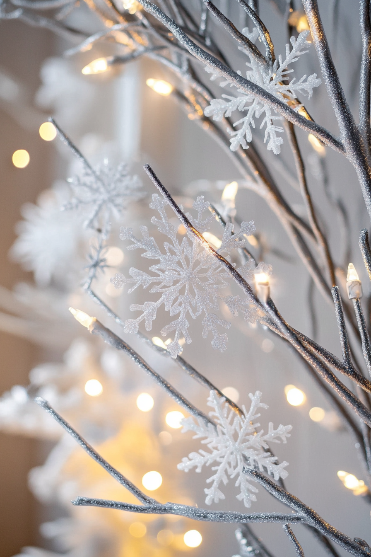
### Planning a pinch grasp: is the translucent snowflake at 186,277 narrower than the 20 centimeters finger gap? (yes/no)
yes

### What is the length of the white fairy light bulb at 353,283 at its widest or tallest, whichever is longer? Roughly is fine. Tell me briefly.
Around 2 centimeters long.

